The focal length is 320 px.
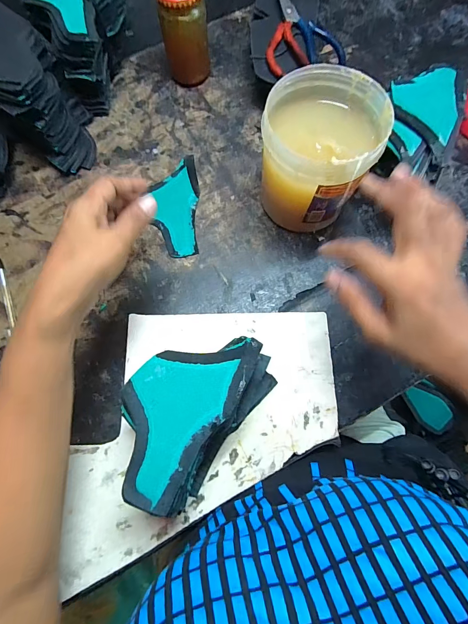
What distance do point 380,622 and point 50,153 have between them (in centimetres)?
55.2

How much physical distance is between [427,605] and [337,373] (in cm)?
21.0

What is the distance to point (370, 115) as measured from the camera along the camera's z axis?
0.329 meters

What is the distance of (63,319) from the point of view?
23.0 cm

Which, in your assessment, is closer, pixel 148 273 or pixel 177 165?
pixel 148 273

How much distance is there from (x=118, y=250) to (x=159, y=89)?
37.2cm

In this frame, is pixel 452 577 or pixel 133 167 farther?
pixel 133 167

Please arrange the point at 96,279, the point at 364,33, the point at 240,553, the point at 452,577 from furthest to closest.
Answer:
the point at 364,33 → the point at 96,279 → the point at 240,553 → the point at 452,577

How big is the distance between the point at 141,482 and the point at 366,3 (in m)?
0.752

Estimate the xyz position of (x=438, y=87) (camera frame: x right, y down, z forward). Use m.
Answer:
(0.225, -0.247, 0.349)

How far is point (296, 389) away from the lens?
330mm

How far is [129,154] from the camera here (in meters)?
0.444

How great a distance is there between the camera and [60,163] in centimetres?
42.0

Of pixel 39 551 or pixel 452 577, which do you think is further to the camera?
pixel 39 551

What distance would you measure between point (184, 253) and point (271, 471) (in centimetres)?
26.6

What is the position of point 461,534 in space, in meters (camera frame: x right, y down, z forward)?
(0.129, 0.126, 0.180)

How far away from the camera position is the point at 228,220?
0.414m

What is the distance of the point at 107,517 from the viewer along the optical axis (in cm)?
29.6

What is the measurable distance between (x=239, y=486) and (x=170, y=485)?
3.73 inches

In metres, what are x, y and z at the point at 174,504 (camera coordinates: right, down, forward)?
(-0.046, 0.149, 0.245)

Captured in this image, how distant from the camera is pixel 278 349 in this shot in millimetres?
343

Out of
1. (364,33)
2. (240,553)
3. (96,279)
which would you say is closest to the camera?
(240,553)

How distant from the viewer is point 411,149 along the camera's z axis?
1.102 feet
